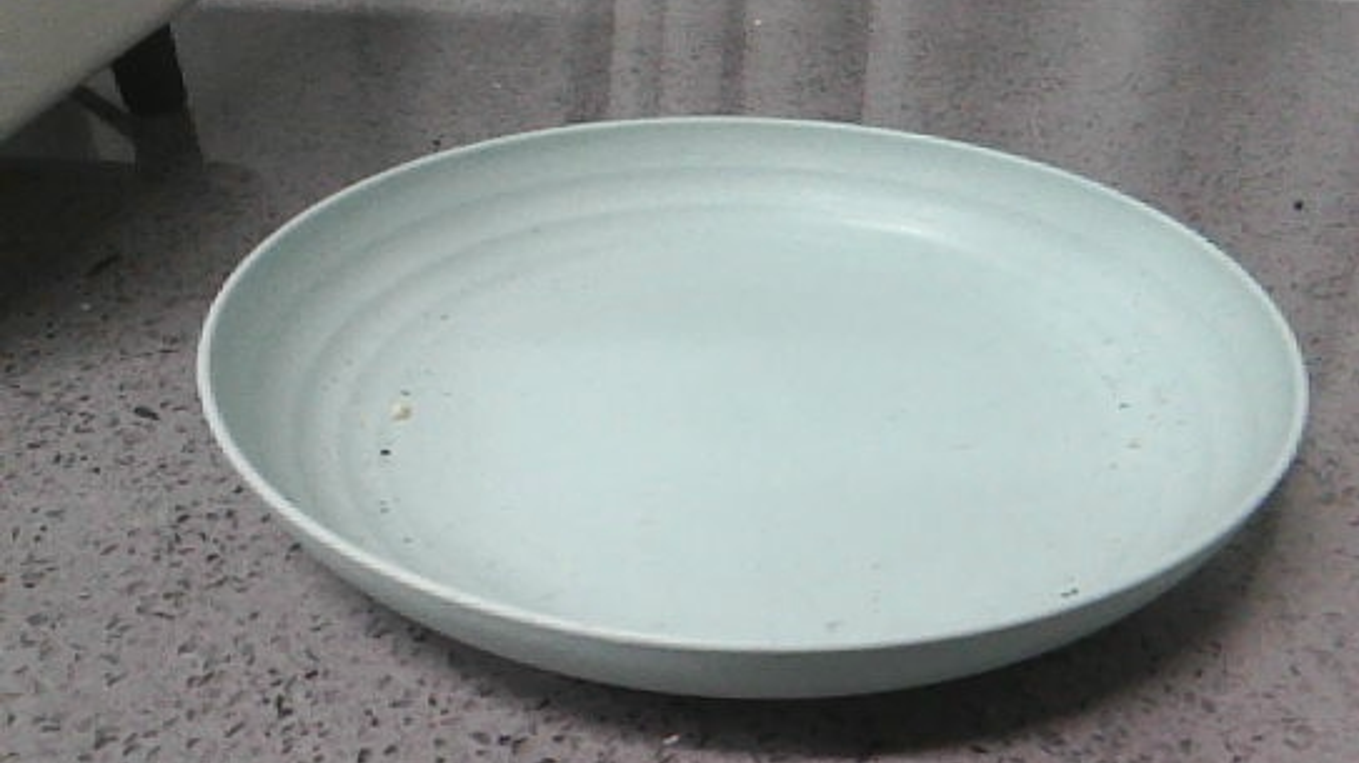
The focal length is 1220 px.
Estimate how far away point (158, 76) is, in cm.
38.0
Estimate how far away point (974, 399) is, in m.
0.264
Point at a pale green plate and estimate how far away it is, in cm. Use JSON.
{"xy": [742, 409], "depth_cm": 25.7}
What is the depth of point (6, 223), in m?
0.317
